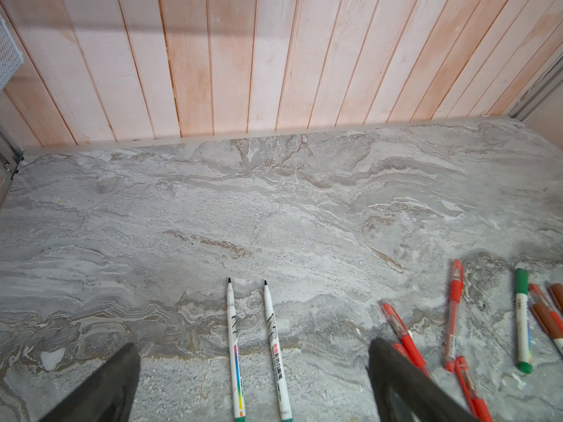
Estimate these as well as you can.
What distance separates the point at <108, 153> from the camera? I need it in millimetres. ~368 mm.
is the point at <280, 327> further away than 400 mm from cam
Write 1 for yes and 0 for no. 0
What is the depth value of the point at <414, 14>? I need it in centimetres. ~45 cm.
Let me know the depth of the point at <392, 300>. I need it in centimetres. ~31 cm.
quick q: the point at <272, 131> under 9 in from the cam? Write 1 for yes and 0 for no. 0
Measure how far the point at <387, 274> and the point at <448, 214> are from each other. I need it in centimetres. ~18 cm.
